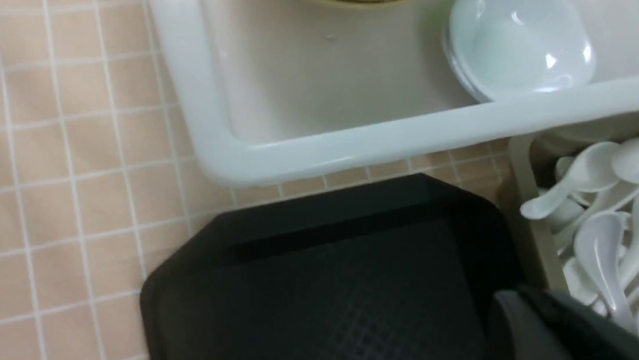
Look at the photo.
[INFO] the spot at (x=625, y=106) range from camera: 0.353 metres
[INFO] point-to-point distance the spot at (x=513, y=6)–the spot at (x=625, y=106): 0.184 metres
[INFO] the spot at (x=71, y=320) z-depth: 0.402 metres
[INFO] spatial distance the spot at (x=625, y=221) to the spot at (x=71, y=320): 0.443 metres
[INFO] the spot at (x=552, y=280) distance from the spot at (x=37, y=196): 0.389 metres
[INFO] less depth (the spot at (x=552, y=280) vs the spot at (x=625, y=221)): the spot at (x=552, y=280)
